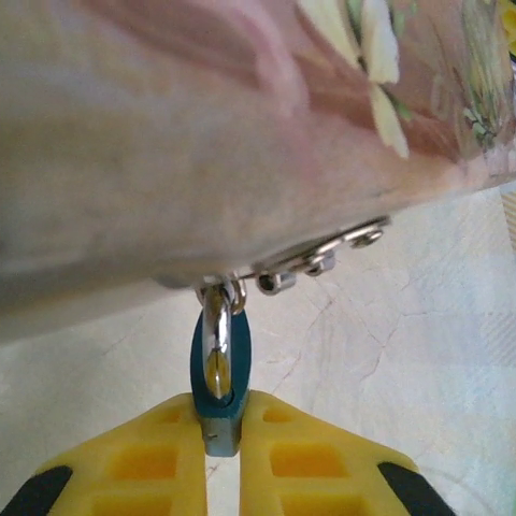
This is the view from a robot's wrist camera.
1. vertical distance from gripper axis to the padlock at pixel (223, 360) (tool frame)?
up 2.7 centimeters
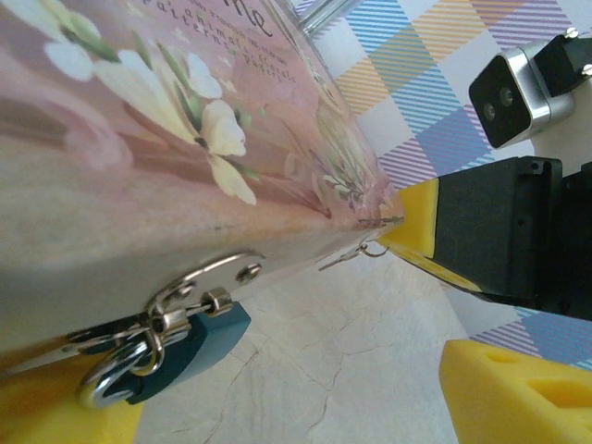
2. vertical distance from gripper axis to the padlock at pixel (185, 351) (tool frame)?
up 1.0 centimeters
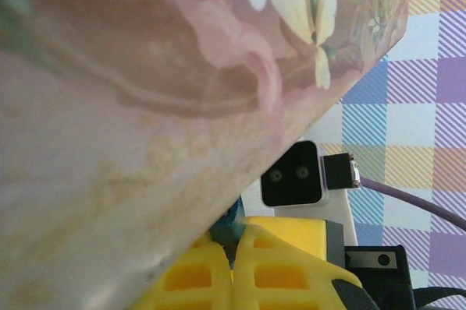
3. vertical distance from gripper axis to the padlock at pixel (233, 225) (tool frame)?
up 1.5 centimeters
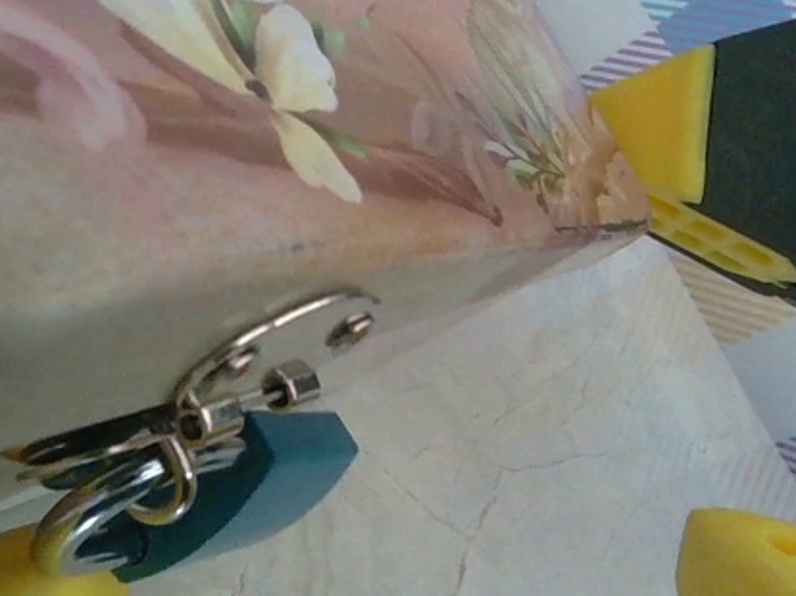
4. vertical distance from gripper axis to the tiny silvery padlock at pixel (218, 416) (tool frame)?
up 2.9 centimeters
